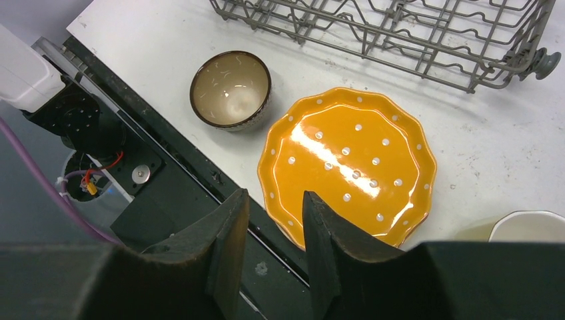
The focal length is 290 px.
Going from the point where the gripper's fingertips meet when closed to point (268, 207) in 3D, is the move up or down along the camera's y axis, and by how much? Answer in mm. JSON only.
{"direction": "down", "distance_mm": 36}

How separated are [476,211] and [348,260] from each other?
1.191 ft

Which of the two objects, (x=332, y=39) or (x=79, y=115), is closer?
(x=79, y=115)

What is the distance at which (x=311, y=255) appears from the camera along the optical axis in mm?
104

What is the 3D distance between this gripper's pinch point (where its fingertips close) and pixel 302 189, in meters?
0.195

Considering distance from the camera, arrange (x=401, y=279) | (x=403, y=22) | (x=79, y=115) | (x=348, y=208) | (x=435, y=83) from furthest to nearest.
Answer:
(x=403, y=22) > (x=435, y=83) > (x=79, y=115) > (x=348, y=208) > (x=401, y=279)

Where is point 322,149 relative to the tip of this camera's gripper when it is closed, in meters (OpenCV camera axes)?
(0.053, -0.030, 0.200)

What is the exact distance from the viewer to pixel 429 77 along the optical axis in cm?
39.5

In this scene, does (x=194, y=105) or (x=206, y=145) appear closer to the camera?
(x=194, y=105)

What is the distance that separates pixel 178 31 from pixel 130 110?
16.0 centimetres

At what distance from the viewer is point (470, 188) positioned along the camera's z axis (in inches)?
13.89

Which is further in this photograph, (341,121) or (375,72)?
(375,72)

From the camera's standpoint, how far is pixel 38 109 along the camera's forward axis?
31.8 centimetres

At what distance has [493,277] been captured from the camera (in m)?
0.031

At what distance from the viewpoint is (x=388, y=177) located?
0.326 m

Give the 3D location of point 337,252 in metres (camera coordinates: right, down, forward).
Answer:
(0.014, 0.023, 0.071)

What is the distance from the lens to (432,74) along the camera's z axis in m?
0.401

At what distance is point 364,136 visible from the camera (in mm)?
344

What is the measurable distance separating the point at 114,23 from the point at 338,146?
1.593ft

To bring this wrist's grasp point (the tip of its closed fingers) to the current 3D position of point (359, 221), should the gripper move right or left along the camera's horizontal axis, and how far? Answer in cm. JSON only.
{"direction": "right", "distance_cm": 9.1}

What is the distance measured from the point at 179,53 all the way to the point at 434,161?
1.386ft

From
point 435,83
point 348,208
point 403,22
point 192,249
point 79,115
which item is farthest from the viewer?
point 403,22

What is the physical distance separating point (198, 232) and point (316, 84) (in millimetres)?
373

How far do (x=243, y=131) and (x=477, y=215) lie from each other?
1.055 ft

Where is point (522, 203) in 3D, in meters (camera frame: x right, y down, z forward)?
(0.286, 0.051, 0.338)

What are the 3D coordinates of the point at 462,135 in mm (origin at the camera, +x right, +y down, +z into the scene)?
(235, -32, 371)

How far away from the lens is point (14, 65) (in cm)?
28.4
